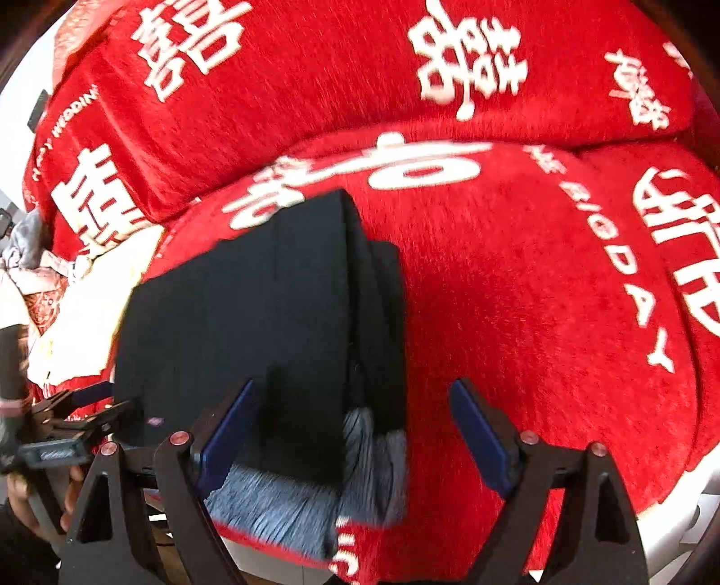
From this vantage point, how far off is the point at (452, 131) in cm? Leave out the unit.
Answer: 28.6
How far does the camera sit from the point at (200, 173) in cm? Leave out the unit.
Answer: 40.8
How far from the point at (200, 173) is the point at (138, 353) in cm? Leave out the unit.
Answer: 36.9
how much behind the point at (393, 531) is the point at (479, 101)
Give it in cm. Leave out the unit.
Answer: 16.2
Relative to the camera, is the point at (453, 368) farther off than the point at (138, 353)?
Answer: No.
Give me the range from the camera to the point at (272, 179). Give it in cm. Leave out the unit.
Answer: 37.7
